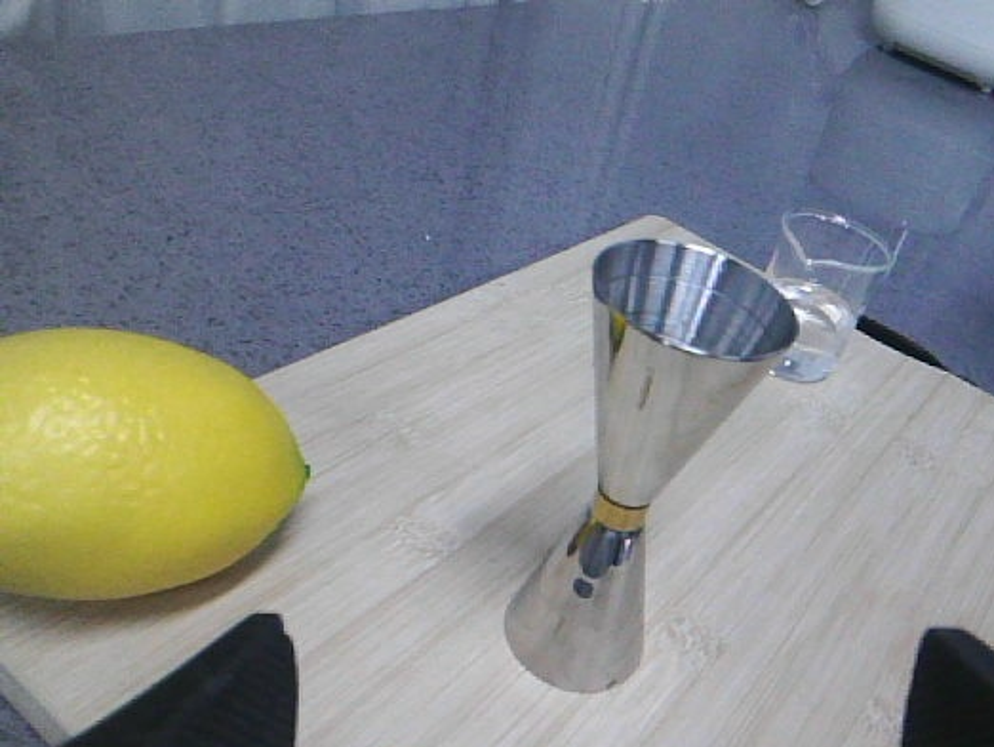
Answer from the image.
Suppose the photo fades out column by column, beginning on the right. Is the yellow lemon gone before the middle of the picture?
Answer:
no
If the image's left-right axis were kept as is, which side of the yellow lemon would the jigger be on: left or right?
Answer:
right
Would a line sliding down from the top of the photo reach the jigger before the yellow lemon?
Answer:
yes
If this photo were flipped upside down, would the jigger appear below the yellow lemon?
Answer:
yes
Turning the camera which way, left or right, would succeed in moving the jigger toward the centre of the frame?
Answer:
right
